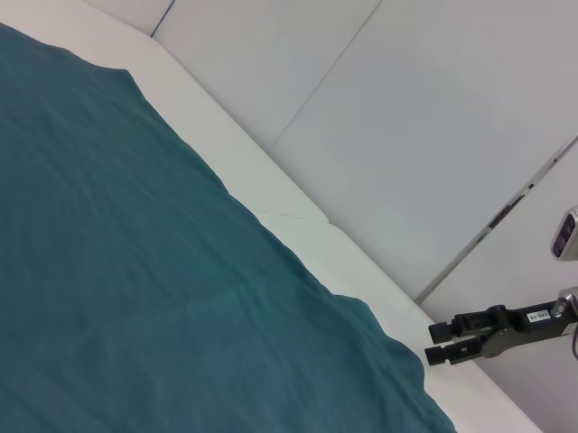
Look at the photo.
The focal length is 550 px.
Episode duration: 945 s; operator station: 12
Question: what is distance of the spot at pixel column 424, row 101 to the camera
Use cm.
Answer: 86.7

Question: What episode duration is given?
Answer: 945 s

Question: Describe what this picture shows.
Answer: A teal cloth lies spread out on a white surface beside a pale grey wall or panel, with a black gripper reaching in from the right.

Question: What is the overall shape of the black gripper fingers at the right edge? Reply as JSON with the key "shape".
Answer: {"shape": "long and narrow"}

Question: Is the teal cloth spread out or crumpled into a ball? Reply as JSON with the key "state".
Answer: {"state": "spread out"}

